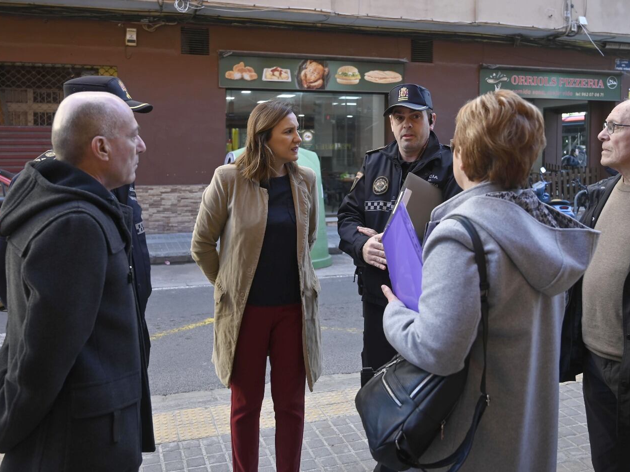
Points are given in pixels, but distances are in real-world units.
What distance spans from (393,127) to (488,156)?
5.22 feet

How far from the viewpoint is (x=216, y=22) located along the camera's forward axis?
13.5 meters

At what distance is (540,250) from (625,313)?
97 cm

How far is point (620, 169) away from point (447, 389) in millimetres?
1470

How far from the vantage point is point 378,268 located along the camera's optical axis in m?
3.18

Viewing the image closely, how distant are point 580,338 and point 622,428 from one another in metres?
0.40

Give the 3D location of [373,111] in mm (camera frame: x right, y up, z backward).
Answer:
(1358, 2908, -15398)

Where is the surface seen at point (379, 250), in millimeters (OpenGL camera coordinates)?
(294, -68, -2995)

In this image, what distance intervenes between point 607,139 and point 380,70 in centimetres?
1253

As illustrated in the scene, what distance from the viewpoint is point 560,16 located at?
603 inches

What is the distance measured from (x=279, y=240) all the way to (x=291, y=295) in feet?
0.91

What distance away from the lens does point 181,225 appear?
13808 millimetres

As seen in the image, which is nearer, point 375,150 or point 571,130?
point 375,150

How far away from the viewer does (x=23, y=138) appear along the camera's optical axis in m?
12.9

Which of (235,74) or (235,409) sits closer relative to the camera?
(235,409)

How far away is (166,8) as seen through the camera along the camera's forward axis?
12.7 metres

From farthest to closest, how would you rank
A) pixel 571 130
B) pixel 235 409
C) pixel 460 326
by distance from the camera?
pixel 571 130 > pixel 235 409 > pixel 460 326

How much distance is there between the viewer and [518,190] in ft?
6.34

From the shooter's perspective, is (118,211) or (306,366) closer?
(118,211)

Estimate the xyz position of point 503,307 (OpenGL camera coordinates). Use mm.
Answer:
(541, -205, -1880)

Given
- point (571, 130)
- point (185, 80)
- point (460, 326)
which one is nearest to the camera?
point (460, 326)

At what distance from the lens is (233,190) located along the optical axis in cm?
325

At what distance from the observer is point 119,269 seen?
1976mm
